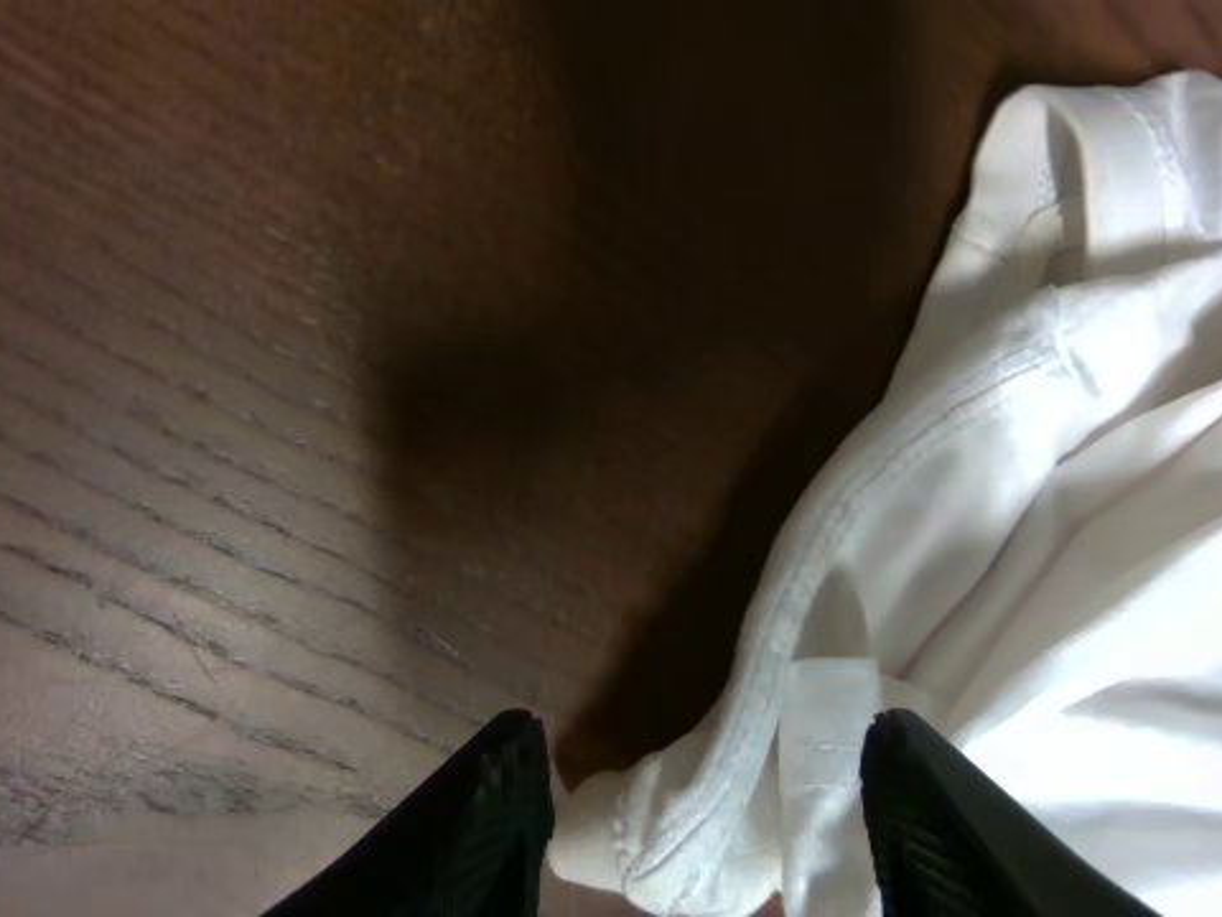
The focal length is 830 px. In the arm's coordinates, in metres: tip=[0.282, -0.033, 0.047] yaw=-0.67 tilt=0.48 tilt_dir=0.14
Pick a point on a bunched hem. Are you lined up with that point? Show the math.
Bunched hem: at (742, 762)
Where the gripper would land: (593, 609)
Gap right in the image ~ 0.015 m
Gap up in the image ~ -0.014 m
Image right, in the arm's axes = (cos(yaw), sin(yaw)) = (cos(-0.67), sin(-0.67)) = (0.784, -0.621)
Image up, in the arm's axes = (-sin(yaw), cos(yaw)) = (0.621, 0.784)
Move = gap right * image right + gap up * image up = 0.015 * (0.784, -0.621) + (-0.014) * (0.621, 0.784) = (0.003, -0.020) m
Goal = tip + move = (0.282, -0.033) + (0.003, -0.020) = (0.285, -0.053) m
Distance to move = sqrt(0.003**2 + (-0.020)**2) = 0.02022 m
Lined up (within 0.02 m)? 0.02022 >= 0.02, so no
